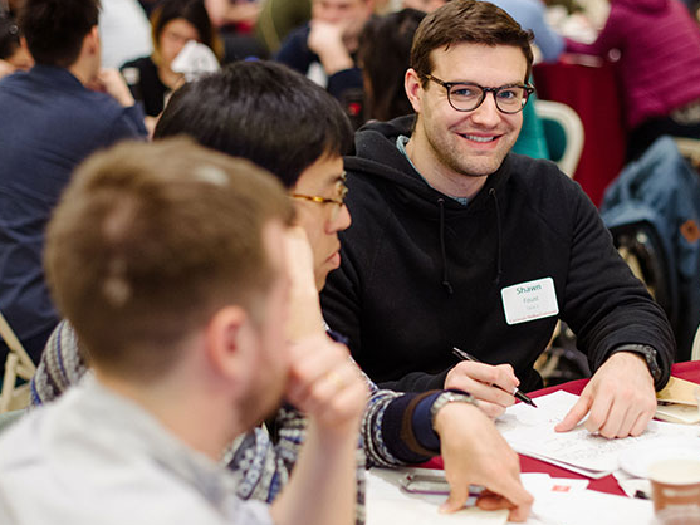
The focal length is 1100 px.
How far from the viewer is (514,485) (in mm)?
1453

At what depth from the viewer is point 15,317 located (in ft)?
10.4

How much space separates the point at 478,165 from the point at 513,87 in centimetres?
20

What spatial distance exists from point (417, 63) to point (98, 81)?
2248 mm

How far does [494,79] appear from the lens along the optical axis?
2.27 metres

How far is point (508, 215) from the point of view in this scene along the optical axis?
2297 millimetres

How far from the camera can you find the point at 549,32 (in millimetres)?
5694

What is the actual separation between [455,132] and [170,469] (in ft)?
4.54

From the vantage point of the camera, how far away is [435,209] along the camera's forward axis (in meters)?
2.23

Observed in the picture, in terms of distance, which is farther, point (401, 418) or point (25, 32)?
point (25, 32)

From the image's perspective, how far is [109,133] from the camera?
337cm

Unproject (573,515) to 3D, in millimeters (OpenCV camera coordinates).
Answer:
(299, 338, 1453)

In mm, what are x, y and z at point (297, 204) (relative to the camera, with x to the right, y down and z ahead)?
(-75, -84, 1574)

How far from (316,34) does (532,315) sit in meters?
3.09

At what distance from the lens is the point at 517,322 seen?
225 centimetres

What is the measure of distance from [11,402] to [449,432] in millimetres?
1881

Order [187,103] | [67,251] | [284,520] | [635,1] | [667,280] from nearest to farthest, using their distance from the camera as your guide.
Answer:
[67,251]
[284,520]
[187,103]
[667,280]
[635,1]

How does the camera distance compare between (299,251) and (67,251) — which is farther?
(299,251)

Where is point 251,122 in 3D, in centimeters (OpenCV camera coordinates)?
(-13, -19, 151)

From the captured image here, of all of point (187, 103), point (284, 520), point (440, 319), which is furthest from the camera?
point (440, 319)

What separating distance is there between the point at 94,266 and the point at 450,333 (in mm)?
1361

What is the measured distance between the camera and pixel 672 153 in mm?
3388

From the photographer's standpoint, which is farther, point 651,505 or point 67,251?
point 651,505
